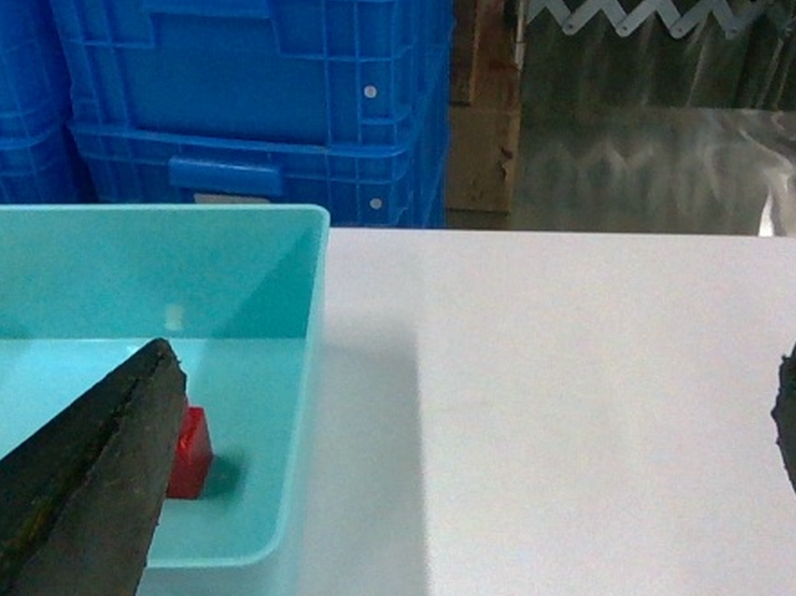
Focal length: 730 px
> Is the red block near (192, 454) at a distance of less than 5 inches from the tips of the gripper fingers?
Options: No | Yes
No
